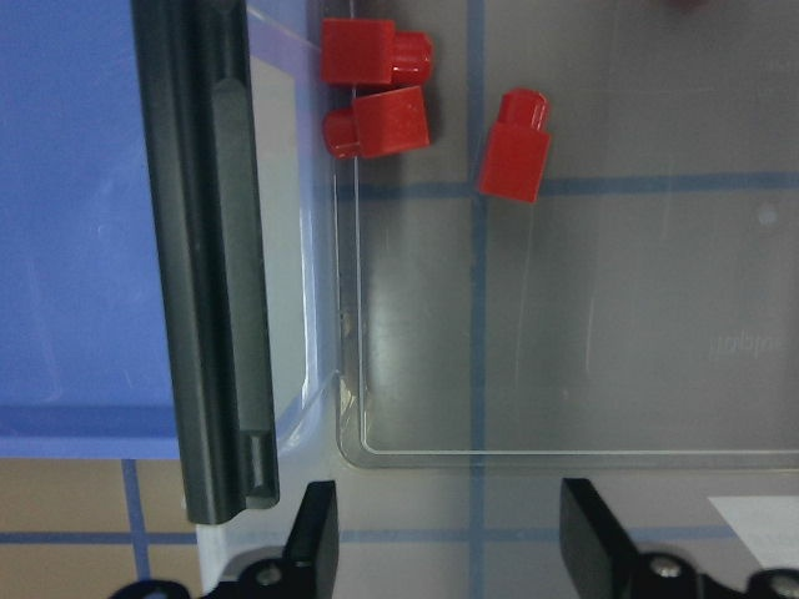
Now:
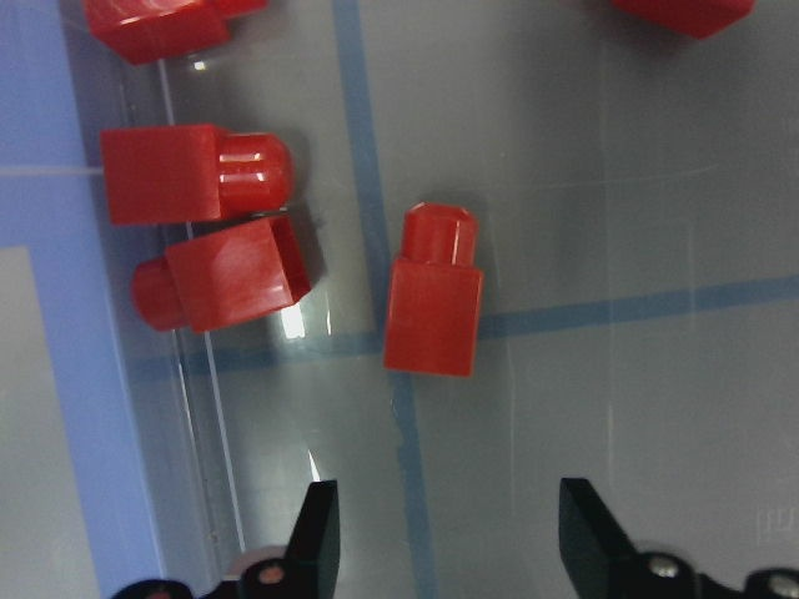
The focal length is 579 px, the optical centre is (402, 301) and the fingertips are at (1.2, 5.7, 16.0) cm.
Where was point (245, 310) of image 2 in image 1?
[398, 144]
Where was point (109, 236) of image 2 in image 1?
[313, 91]
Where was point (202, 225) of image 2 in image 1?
[375, 88]
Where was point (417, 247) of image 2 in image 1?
[509, 115]
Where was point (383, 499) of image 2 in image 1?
[457, 302]
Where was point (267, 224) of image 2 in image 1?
[420, 90]
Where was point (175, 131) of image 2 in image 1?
[370, 24]
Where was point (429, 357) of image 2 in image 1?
[509, 187]
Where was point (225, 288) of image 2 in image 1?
[388, 128]
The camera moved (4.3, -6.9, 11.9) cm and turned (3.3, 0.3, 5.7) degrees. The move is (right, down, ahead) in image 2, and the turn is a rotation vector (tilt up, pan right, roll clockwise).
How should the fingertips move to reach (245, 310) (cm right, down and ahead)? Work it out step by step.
In image 1: (398, 144)
Lens distortion: small
Corrected for the turn = (398, 144) rotated by (-3.3, -0.3, -5.7) degrees = (381, 181)
Parallax in x = 381 - 245 = 136 px
Pixels from centre = 381 - 402 = -21 px
Depth = (focal length × move right - pixels from centre × move ahead) / parallax = (579 × 4.3 - (-21) × 11.9) / 136 = (2489.7 - (-249.9)) / 136 = 2739.6 / 136 = 20.1 cm
Right of the camera = (x - centre x) × depth / focal length = (245 - 402) × 20.1 / 579 = -5.5 cm
Down from the camera = (y - centre y) × depth / focal length = (310 - 301) × 20.1 / 579 = 0.3 cm
From the fingertips = (right, down, depth) - fingertips = (-5.5, 0.3, 20.1) - (1.2, 5.7, 16.0) = (-6.7, -5.4, 4.1) cm
If I closed now, would that point be between the fingertips? no
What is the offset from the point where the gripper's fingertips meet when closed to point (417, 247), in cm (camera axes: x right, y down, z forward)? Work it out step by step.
In image 1: (509, 115)
Lens distortion: small
Corrected for the turn = (509, 115) rotated by (-3.3, -0.3, -5.7) degrees = (487, 142)
Parallax in y = 142 - 247 = -105 px
Pixels from centre = 142 - 301 = -159 px
Depth = (focal length × move down - pixels from centre × move ahead) / parallax = (579 × (-6.9) - (-159) × 11.9) / (-105) = (-3995.1 - (-1892.1)) / (-105) = -2103 / (-105) = 20.0 cm
Right of the camera = (x - centre x) × depth / focal length = (417 - 402) × 20.0 / 579 = 0.5 cm
Down from the camera = (y - centre y) × depth / focal length = (247 - 301) × 20.0 / 579 = -1.9 cm
From the fingertips = (right, down, depth) - fingertips = (0.5, -1.9, 20.0) - (1.2, 5.7, 16.0) = (-0.7, -7.6, 4.0) cm
If I closed now, would that point be between the fingertips? no
